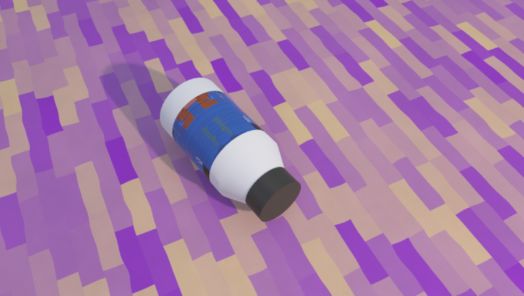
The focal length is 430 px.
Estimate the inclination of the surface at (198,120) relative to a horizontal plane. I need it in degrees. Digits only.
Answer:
28
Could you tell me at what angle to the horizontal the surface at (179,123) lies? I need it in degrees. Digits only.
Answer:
54
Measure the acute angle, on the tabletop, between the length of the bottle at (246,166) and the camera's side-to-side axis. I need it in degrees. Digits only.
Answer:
51
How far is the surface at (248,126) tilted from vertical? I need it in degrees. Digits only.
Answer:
63
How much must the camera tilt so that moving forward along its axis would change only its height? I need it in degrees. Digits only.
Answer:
38
